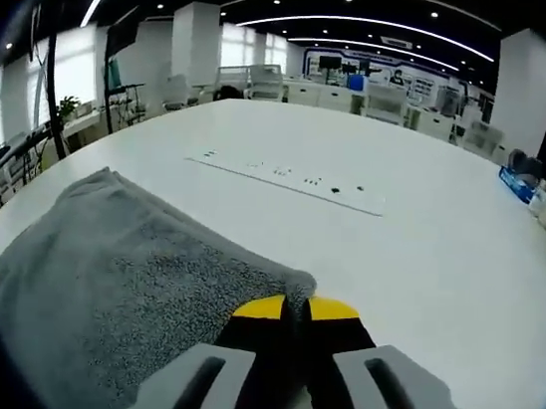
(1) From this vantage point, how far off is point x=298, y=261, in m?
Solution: 0.152 m.
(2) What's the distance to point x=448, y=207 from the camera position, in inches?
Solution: 8.4 in.
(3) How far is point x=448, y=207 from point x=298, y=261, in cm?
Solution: 22.8 cm.
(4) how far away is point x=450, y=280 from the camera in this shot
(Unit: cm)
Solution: 12.3 cm.
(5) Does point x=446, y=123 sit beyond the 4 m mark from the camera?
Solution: Nope.
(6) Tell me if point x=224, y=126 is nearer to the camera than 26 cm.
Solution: Nope.
